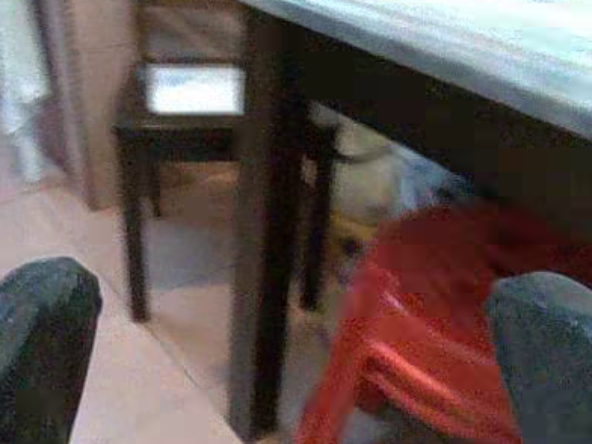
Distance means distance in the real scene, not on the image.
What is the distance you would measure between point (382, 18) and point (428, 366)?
1.016ft

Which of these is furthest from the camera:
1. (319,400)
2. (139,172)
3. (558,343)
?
(139,172)

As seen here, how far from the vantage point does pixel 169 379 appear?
3.569 feet

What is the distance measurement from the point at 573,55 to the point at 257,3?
10.61 inches

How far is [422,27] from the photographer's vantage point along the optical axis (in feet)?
1.49

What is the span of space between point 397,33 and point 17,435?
424 millimetres

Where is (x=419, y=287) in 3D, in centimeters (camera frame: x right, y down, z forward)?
(12.3, 6.7, 62.7)

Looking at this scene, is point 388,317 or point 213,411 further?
point 213,411

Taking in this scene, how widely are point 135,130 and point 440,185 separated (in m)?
0.51

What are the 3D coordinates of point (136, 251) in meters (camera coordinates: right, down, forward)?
(-0.292, 0.054, 1.112)

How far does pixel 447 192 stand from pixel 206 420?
564 mm

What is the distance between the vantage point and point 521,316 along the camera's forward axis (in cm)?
9.3

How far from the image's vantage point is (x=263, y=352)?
868mm

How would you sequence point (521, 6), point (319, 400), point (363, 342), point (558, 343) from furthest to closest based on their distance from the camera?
1. point (319, 400)
2. point (363, 342)
3. point (521, 6)
4. point (558, 343)

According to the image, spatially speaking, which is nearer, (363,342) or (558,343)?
(558,343)

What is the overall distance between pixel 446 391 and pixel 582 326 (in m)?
0.52

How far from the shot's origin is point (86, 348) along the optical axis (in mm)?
94

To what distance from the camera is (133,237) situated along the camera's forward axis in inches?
43.05

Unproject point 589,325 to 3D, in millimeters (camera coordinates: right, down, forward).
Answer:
(36, 13, 77)

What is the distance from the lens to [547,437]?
86 millimetres

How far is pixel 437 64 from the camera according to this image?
0.42 metres

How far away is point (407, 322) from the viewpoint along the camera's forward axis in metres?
0.59
